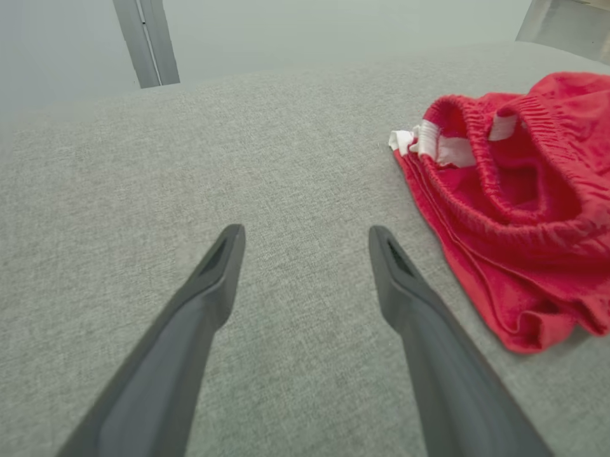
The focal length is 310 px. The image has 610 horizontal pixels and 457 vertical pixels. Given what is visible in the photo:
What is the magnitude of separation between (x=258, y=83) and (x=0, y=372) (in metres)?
0.283

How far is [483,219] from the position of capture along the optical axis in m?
0.142

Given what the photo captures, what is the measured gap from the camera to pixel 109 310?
0.124m

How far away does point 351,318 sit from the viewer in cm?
12.8

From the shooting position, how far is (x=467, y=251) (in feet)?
0.490

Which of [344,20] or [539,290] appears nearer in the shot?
[539,290]

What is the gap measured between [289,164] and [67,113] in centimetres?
20.4

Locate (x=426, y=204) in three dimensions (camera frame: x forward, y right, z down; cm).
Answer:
(17.0, 6.6, -1.3)

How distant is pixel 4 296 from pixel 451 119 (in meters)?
0.234

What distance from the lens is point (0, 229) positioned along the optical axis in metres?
0.150

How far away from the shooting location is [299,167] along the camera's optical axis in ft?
0.627

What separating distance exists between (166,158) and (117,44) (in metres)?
0.458

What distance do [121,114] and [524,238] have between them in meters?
0.282

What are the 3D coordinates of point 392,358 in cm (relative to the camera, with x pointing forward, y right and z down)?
(12.0, 3.3, 4.9)

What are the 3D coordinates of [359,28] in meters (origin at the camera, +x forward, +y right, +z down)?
(0.651, 0.118, -0.435)

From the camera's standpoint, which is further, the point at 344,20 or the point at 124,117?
the point at 344,20

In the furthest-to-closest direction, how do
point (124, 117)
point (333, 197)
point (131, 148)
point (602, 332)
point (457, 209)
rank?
point (124, 117) > point (131, 148) > point (333, 197) > point (457, 209) > point (602, 332)

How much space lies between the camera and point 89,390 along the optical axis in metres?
0.105

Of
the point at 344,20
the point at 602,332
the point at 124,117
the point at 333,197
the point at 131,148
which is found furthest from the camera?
the point at 344,20

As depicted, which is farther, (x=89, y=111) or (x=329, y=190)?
(x=89, y=111)

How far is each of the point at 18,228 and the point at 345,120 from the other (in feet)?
0.704

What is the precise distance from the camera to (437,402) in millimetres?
63

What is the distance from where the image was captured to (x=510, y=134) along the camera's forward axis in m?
0.158
